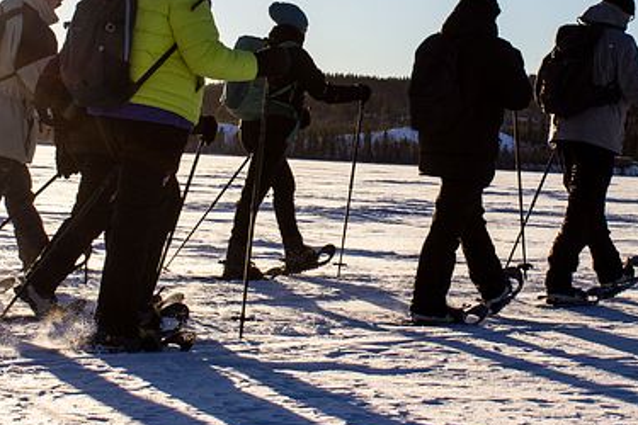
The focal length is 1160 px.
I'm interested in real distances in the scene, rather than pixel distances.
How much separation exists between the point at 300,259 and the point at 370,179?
60.5 feet

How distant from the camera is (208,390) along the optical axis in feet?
13.1

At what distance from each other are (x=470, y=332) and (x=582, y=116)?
1.80 metres

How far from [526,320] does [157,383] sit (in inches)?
102

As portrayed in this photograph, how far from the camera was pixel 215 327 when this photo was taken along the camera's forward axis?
5.51 metres

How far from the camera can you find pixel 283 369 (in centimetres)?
442

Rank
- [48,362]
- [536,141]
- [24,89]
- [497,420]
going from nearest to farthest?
[497,420] < [48,362] < [24,89] < [536,141]

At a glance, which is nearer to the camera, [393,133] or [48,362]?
[48,362]

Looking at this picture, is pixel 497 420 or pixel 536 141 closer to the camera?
pixel 497 420

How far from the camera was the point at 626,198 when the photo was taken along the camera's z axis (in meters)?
21.8

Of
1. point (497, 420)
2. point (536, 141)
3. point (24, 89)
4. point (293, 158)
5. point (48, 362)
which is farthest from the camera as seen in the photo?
point (536, 141)

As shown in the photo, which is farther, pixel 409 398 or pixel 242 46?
pixel 242 46

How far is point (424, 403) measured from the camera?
12.5 ft

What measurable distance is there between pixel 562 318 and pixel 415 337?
3.95ft

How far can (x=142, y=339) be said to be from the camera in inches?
186

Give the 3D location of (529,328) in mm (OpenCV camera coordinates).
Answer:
(1036, 571, 5710)

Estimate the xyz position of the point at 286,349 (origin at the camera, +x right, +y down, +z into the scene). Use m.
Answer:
(-0.13, 0.57, 4.90)

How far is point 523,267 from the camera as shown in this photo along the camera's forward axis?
6.97m

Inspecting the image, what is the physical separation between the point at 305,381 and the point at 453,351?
3.19 ft

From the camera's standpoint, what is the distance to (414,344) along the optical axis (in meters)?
5.09

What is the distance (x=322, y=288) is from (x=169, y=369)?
3015 millimetres

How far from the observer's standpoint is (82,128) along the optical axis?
5.46 m

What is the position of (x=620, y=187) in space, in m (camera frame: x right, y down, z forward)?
(7.00, -0.57, 26.78)
